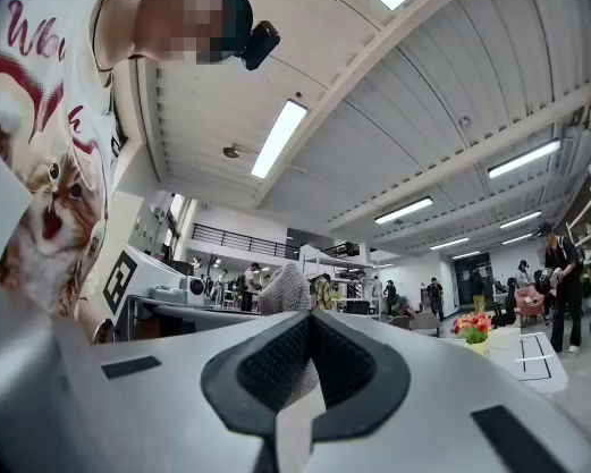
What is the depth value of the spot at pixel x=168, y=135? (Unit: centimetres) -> 201.1 centimetres.
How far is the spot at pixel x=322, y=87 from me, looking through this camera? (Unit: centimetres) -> 133.5 centimetres.
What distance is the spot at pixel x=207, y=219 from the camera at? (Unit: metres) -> 5.345 metres.
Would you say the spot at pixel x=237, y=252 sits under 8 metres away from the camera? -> Yes.
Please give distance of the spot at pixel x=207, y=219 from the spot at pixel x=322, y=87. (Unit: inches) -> 204.5 inches.
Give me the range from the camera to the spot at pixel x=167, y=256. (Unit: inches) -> 124.2 inches.
